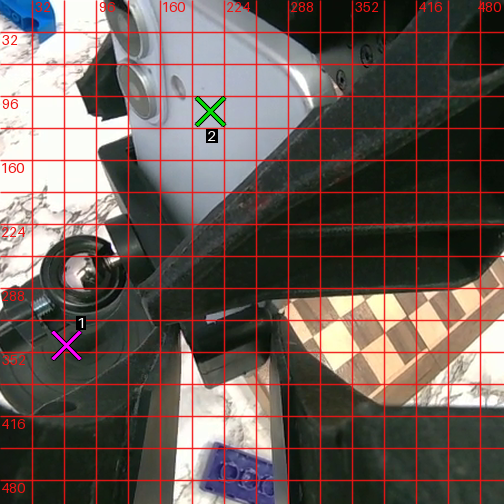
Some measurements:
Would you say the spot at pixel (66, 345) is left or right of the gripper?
left

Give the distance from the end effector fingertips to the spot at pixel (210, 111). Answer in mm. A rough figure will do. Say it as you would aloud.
seventy-six millimetres

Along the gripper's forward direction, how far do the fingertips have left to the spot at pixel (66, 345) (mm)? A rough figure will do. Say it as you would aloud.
sixty-four millimetres

